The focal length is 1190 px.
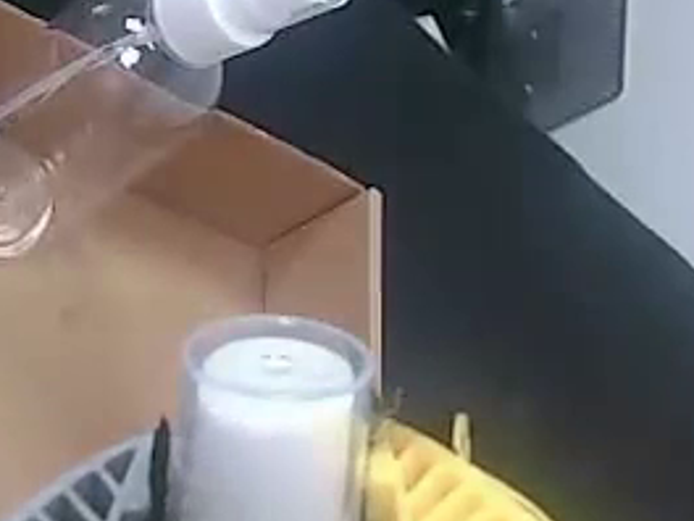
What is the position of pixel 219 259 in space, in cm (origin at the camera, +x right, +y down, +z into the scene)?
(-4.3, 0.0, 39.8)

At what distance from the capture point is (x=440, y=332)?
456 mm

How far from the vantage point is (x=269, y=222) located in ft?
1.319

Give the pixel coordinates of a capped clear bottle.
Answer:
[122,96]

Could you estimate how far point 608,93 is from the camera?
1422 mm

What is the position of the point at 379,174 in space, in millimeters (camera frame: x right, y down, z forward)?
(13, -33, 468)

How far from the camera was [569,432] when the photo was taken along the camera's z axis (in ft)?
1.593

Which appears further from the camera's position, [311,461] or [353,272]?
[353,272]

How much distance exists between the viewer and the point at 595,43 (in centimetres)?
148.2

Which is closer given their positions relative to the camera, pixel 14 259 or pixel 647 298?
pixel 14 259

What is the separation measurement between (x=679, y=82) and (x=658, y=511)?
0.918 m

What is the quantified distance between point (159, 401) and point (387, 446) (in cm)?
24.3

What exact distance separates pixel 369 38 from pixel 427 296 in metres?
0.115

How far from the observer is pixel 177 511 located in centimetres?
12.1

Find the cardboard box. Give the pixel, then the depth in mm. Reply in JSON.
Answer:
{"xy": [17, 374], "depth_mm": 330}

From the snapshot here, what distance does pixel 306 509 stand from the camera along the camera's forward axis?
118 mm

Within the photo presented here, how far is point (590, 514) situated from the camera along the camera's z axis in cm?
47.5

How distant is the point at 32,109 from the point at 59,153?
0.013 meters

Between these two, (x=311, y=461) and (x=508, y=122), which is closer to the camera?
(x=311, y=461)
